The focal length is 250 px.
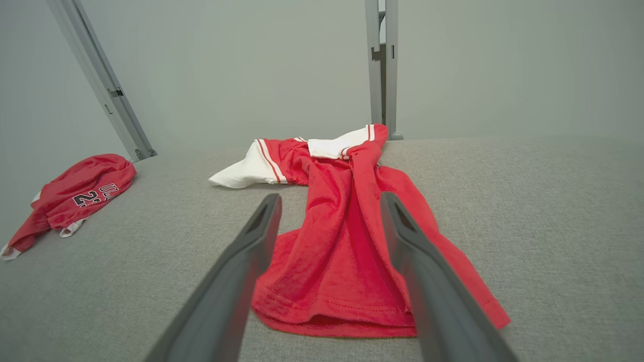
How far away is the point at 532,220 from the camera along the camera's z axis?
9.65 inches

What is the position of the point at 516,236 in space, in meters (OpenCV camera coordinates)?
(0.185, 0.053, 0.233)

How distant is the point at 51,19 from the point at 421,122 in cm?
117.8

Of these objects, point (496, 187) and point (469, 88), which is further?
point (469, 88)

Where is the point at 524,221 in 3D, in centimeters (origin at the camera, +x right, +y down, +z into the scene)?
(20.3, 4.2, 24.5)

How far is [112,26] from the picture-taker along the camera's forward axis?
831 mm

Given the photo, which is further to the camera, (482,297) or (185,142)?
(185,142)

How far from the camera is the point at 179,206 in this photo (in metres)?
0.362

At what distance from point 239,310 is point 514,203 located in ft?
1.015

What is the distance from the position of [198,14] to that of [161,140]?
540mm

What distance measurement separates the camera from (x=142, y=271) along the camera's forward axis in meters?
0.272

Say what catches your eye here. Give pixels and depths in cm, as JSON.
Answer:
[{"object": "shirt", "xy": [346, 242], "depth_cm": 24.0}]

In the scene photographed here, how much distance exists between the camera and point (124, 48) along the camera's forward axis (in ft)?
2.838

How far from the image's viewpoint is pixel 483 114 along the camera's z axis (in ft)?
2.383

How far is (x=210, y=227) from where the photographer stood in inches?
12.27

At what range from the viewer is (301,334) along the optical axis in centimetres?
19.2

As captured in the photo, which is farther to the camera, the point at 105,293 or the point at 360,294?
the point at 105,293

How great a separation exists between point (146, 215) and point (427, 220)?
14.90 inches
